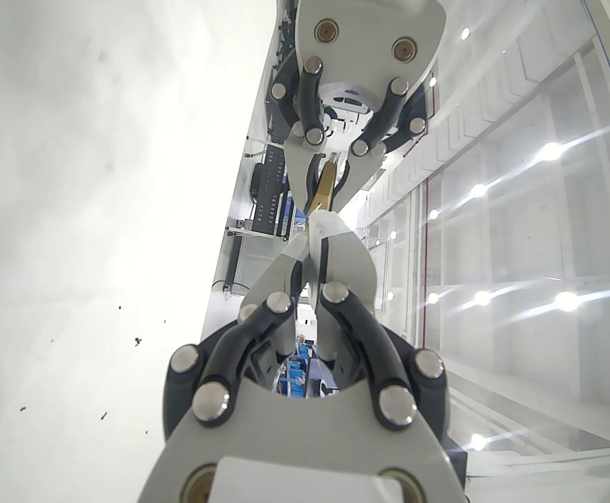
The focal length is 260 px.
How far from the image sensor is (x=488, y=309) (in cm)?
354.6

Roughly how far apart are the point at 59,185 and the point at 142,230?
0.321 feet

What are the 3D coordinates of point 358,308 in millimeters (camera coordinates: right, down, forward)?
(18, 18, 85)

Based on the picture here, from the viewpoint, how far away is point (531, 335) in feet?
9.752

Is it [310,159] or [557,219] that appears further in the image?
[557,219]

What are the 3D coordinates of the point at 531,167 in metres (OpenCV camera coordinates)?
(2.907, -1.064, 3.092)

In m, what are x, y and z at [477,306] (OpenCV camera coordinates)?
(2.527, 0.802, 3.736)

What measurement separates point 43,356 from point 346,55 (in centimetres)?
25.7

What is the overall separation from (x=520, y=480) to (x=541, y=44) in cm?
487.8

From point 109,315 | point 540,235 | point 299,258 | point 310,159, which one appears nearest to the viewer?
point 299,258

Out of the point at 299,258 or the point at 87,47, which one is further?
the point at 87,47

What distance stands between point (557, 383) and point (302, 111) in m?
3.981

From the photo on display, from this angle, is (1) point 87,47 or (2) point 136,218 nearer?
(1) point 87,47

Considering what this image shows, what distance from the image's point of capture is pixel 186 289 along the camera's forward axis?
36.9 cm

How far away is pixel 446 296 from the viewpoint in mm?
4310

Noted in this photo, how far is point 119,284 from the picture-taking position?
22.0 centimetres

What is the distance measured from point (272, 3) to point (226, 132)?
1.279 ft

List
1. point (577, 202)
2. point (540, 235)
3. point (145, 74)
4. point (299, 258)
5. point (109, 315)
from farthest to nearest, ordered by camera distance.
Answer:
point (540, 235) > point (577, 202) > point (109, 315) > point (145, 74) > point (299, 258)

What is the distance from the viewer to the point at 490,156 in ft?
12.107

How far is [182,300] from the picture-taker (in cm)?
36.2

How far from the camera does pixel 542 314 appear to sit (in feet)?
9.442

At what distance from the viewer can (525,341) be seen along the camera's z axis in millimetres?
3029

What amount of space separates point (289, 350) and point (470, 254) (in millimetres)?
4635
